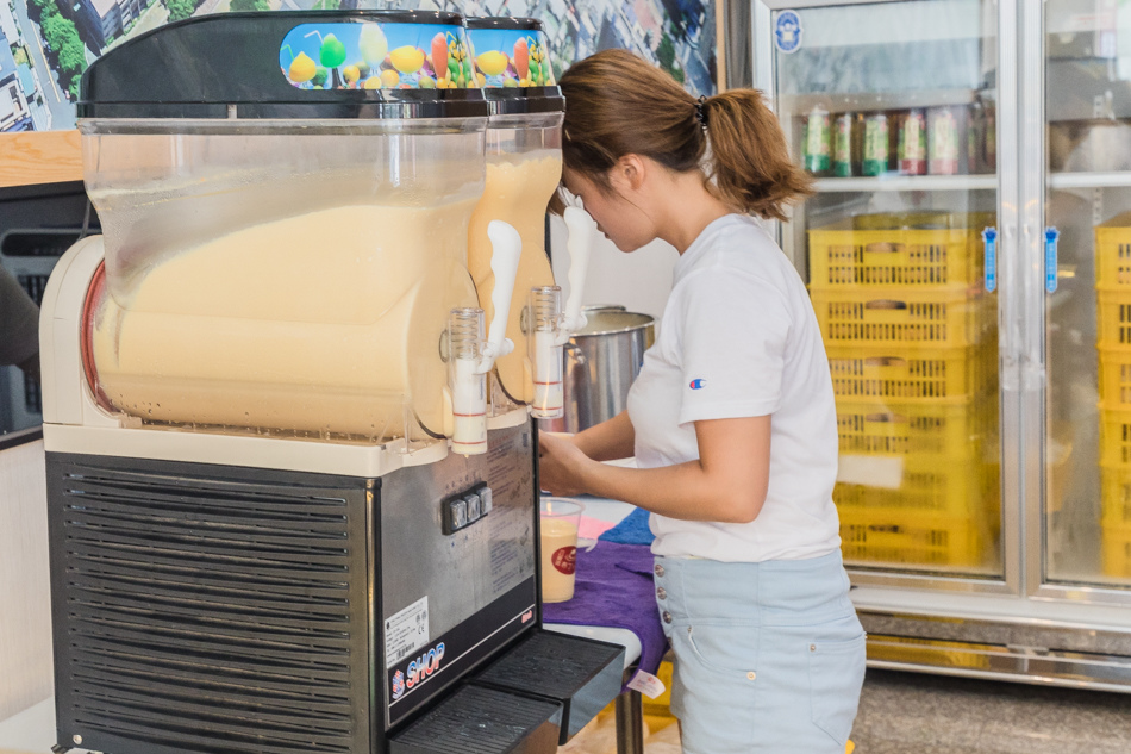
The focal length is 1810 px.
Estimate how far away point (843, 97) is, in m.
3.947
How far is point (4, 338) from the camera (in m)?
2.155
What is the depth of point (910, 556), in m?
4.056
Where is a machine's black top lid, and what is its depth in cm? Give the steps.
Pixel: (289, 68)
Endpoints: (82, 79), (472, 64)
Size in the image = sqrt((472 - 82)**2 + (79 - 64)**2) = 390 px
True size ~ 41.6 cm
Depth = focal length * true size / size in the image = 1810 * 41.6 / 390 = 193.1 cm
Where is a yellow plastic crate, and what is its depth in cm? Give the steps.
Pixel: (899, 250)
Endpoints: (811, 255), (980, 245)
Size in the image = sqrt((980 - 811)**2 + (255 - 245)**2) = 169 px
True size ~ 36.8 cm
Depth = focal length * true size / size in the image = 1810 * 36.8 / 169 = 394.1 cm
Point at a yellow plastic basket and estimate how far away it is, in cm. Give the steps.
Pixel: (903, 318)
Endpoints: (817, 316), (995, 318)
Size in the image = sqrt((995 - 817)**2 + (318 - 316)**2) = 178 px
True size ~ 38.8 cm
Depth = focal length * true size / size in the image = 1810 * 38.8 / 178 = 394.5 cm
